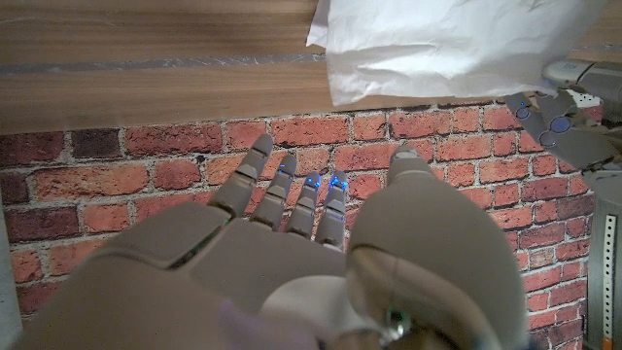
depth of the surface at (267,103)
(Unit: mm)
The surface at (267,103) is at a depth of 396 mm.
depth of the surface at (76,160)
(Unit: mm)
The surface at (76,160) is at a depth of 433 mm.
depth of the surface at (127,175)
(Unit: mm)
The surface at (127,175) is at a depth of 451 mm.
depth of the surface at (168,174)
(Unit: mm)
The surface at (168,174) is at a depth of 467 mm.
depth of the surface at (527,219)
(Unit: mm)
The surface at (527,219) is at a depth of 664 mm.
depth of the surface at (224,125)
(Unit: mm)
The surface at (224,125) is at a depth of 480 mm.
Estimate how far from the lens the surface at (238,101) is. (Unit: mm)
The surface at (238,101) is at a depth of 367 mm.
